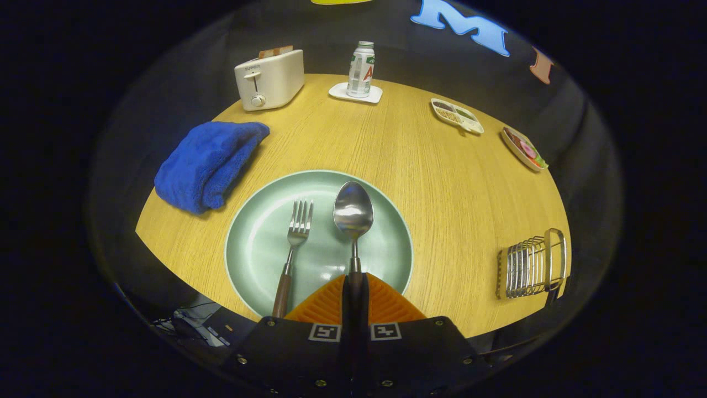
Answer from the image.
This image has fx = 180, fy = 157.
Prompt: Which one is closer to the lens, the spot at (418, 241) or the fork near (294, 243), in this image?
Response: the fork near (294, 243)

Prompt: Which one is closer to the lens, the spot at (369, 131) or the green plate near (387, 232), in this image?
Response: the green plate near (387, 232)

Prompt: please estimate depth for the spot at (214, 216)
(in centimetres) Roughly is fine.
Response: 19 cm

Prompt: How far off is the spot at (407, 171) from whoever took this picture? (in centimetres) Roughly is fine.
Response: 27 cm

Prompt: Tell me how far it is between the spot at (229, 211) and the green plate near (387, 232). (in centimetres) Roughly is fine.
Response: 22 cm

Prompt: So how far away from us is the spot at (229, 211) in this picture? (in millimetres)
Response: 200 mm

